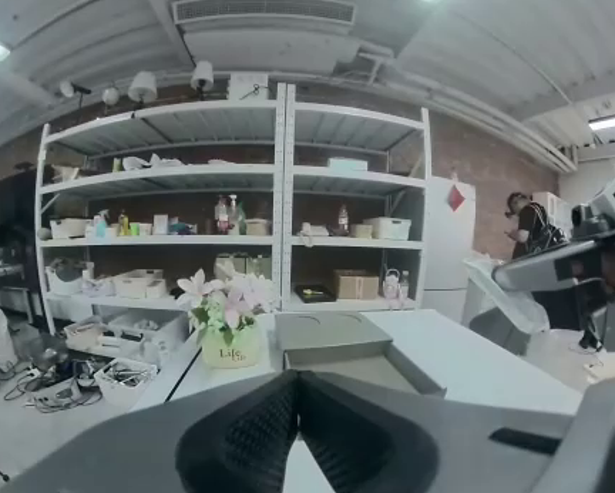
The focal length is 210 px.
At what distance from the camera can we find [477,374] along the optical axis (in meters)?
0.355

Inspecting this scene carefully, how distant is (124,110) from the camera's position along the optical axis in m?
1.581

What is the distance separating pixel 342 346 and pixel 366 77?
240.3 centimetres

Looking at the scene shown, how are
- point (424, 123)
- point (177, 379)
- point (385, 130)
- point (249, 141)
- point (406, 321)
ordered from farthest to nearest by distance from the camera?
point (249, 141)
point (385, 130)
point (424, 123)
point (406, 321)
point (177, 379)

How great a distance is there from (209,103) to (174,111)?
0.244 meters

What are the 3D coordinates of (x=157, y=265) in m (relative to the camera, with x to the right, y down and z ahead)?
(-1.397, 0.156, 1.735)

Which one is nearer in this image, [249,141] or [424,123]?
[424,123]

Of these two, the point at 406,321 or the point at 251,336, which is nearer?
the point at 251,336

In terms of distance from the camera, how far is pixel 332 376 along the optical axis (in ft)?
0.311

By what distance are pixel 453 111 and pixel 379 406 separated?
2.840 meters

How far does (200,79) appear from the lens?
1183mm

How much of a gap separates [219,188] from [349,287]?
1335 millimetres

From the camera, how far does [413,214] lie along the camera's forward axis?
156.9 cm

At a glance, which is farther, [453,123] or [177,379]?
[453,123]

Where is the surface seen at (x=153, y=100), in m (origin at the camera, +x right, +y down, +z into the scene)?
(-1.129, -1.139, 1.249)

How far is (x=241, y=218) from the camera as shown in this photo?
138.5 cm

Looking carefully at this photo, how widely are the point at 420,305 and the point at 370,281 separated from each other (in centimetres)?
44.2

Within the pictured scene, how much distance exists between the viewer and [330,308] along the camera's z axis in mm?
1350

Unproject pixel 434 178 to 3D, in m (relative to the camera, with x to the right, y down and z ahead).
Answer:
(0.941, -0.512, 1.470)

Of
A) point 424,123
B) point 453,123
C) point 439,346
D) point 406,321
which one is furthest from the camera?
point 453,123

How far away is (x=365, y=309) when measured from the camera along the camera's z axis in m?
1.391

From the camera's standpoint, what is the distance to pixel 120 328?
41.24 inches

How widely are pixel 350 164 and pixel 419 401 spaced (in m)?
1.394
